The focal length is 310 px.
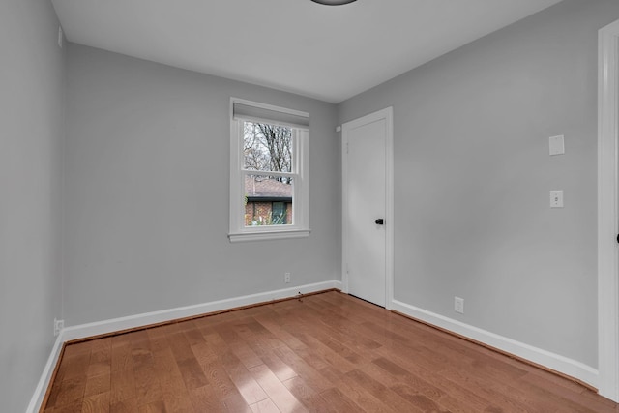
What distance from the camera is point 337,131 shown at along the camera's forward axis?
166 inches

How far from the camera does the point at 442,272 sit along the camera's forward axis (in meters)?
2.89

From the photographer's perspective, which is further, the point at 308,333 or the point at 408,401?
the point at 308,333

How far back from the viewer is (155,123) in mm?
2988

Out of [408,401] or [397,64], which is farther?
[397,64]

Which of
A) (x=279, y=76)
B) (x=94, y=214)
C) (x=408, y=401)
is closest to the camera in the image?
(x=408, y=401)

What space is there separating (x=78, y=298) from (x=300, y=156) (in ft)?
8.88

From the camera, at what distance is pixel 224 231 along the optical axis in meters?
3.37

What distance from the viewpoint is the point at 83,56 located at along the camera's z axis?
105 inches

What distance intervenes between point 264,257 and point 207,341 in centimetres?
120

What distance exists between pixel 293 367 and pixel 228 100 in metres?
2.71

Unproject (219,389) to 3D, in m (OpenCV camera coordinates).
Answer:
(-0.57, 1.16, 1.95)

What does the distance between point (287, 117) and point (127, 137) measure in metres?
1.75

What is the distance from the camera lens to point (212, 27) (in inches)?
95.0

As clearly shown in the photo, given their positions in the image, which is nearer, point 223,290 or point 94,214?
point 94,214

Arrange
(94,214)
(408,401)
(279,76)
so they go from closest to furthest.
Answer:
(408,401) < (94,214) < (279,76)

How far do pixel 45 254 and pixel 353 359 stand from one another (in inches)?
88.4

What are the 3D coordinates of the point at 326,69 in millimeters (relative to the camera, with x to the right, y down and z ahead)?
(173, -1405, 3152)

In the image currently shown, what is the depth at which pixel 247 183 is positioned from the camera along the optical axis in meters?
3.60

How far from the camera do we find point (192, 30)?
2.46m

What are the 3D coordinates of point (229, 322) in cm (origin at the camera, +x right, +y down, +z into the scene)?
(-79, 115, 306)

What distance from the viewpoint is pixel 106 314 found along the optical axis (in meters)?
2.77

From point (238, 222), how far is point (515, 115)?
2.77 metres
